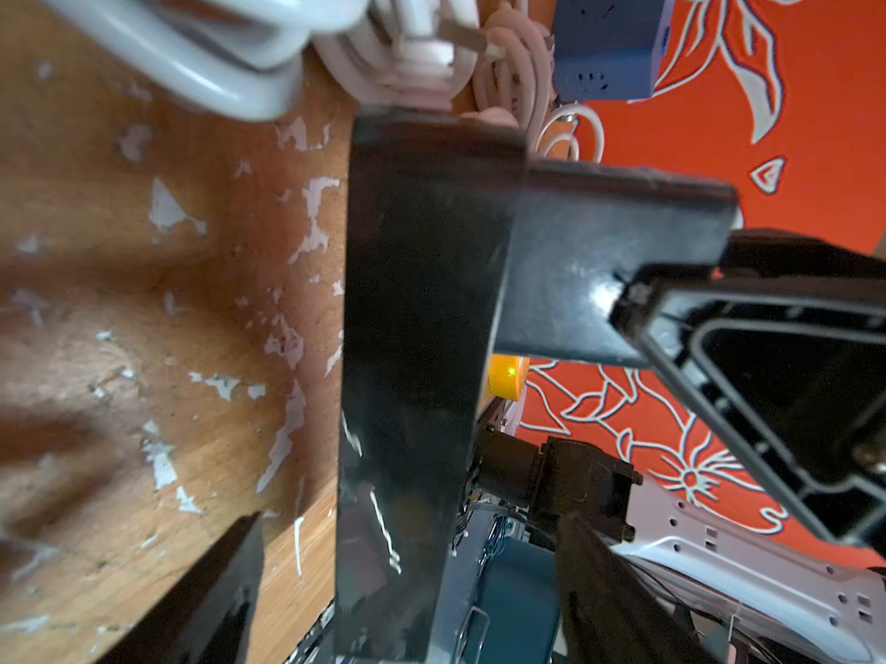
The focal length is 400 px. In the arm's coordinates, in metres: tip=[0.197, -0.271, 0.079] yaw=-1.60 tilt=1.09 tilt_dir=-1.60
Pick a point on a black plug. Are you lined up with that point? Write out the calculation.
Black plug: pixel (613, 259)
Going straight down, the gripper lands at: (344, 503)
Offset right in the picture ≈ 0.044 m
Offset up in the picture ≈ 0.055 m
Picture right, in the arm's axes = (cos(yaw), sin(yaw)) = (cos(-1.60), sin(-1.60)) = (-0.029, -1.000)
Picture up, in the arm's axes = (-sin(yaw), cos(yaw)) = (1.000, -0.029)
Move = offset right × picture right + offset up × picture up = 0.044 × (-0.029, -1.000) + 0.055 × (1.000, -0.029) = (0.054, -0.046) m
Target = tip + move = (0.197, -0.271) + (0.054, -0.046) = (0.251, -0.317) m
Length of the move = √(0.054² + (-0.046)²) = 0.071 m
Lined up (within 0.02 m)? 0.071 ≥ 0.02, so no
